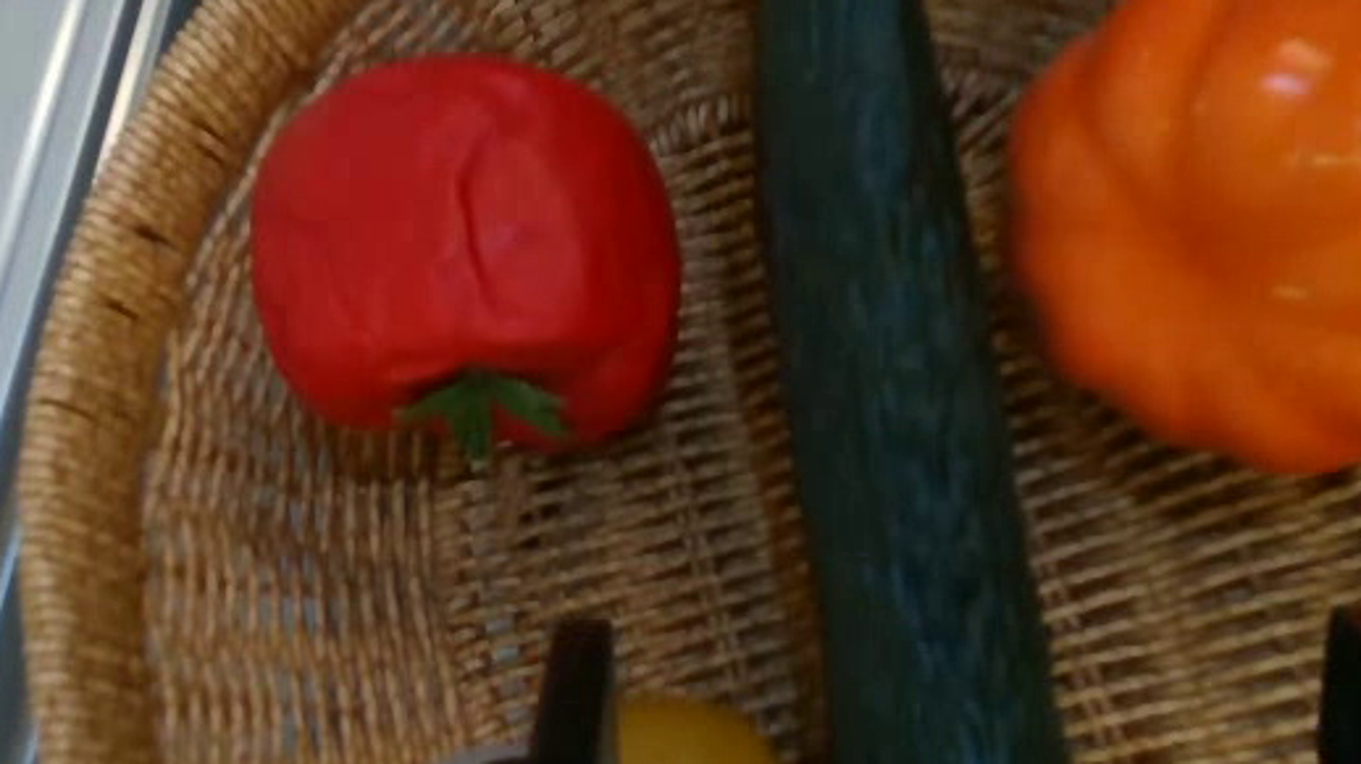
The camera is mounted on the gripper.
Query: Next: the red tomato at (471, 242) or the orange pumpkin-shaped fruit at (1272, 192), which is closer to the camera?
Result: The orange pumpkin-shaped fruit
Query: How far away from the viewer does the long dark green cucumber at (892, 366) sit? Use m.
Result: 0.249m
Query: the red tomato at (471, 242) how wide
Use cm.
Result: 7.5cm
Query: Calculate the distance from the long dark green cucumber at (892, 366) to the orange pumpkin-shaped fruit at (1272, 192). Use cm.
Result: 6.0cm
